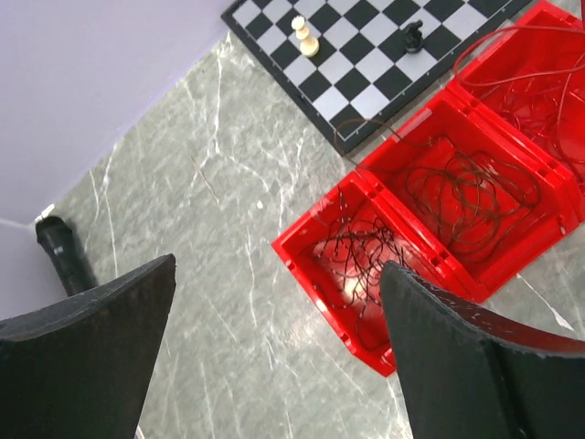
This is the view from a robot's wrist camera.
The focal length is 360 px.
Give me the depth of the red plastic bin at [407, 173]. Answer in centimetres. Approx. 42.5 centimetres
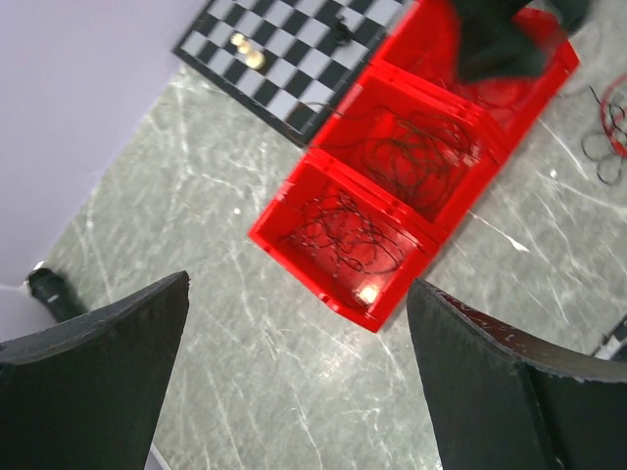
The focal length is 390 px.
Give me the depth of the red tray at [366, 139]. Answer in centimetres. Approx. 49.0 centimetres
